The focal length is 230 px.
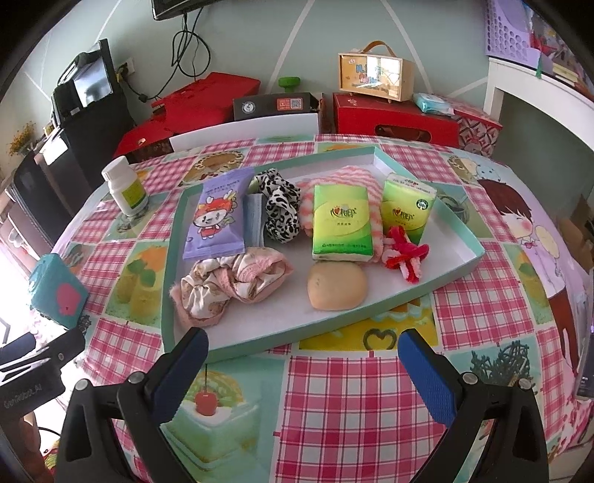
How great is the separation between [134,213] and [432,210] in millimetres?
461

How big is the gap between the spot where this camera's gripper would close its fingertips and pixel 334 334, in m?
0.054

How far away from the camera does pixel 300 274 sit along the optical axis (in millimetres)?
208

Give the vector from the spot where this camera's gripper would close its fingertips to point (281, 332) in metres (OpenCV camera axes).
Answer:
(-0.014, 0.010, 0.017)

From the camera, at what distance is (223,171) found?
0.361 m

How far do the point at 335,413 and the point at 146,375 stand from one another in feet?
0.410

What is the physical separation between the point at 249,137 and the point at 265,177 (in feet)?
1.158

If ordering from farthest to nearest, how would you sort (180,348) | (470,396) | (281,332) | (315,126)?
1. (315,126)
2. (281,332)
3. (180,348)
4. (470,396)

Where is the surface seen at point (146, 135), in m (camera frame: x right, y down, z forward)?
(-0.501, -0.413, 0.529)

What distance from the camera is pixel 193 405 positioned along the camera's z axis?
5.52 inches

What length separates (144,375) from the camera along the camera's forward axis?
62 mm

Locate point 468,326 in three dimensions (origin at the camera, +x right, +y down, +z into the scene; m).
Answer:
(0.149, 0.057, 0.157)

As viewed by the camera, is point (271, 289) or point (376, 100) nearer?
point (271, 289)

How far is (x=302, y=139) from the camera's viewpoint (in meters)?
0.404

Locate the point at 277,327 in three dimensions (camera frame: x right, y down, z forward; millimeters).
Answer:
(-19, 52, 178)

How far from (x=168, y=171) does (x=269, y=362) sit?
444mm

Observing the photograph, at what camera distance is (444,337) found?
15.6 cm

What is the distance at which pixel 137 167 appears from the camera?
0.460m

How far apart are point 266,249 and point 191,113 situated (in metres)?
0.525

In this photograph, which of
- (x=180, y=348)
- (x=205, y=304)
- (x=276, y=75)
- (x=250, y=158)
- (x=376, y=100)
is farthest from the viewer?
(x=276, y=75)

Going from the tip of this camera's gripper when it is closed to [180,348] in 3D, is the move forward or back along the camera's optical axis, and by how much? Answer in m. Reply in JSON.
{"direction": "back", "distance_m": 0.049}

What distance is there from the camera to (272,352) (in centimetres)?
16.7

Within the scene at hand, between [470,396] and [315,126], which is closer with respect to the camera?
[470,396]

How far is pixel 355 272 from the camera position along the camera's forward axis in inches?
7.18

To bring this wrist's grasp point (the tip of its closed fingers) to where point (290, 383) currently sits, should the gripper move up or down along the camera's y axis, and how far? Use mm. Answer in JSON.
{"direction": "down", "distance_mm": 52}

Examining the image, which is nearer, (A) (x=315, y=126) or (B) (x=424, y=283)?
(B) (x=424, y=283)

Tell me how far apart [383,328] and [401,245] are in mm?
73
